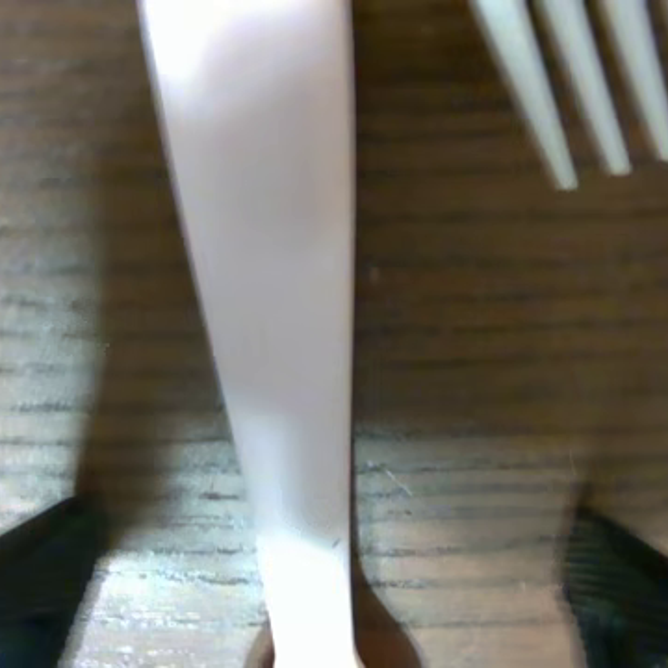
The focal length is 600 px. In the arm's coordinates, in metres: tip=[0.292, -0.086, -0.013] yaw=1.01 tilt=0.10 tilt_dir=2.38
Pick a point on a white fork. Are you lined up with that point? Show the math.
White fork: at (635, 54)
Where the gripper would land: (325, 552)
Error right in the image: about 0.036 m
Error up in the image: about 0.071 m
Image right, in the arm's axes = (cos(yaw), sin(yaw)) = (cos(1.01), sin(1.01)) = (0.532, 0.847)
Image up, in the arm's axes = (-sin(yaw), cos(yaw)) = (-0.847, 0.532)
Move = error right * image right + error up * image up = 0.036 * (0.532, 0.847) + 0.071 * (-0.847, 0.532) = (-0.041, 0.068) m
Goal = tip + move = (0.292, -0.086) + (-0.041, 0.068) = (0.251, -0.018) m
Distance to move = sqrt((-0.041)^2 + 0.068^2) = 0.079 m
Lined up (within 0.02 m)? 0.079 >= 0.02, so no
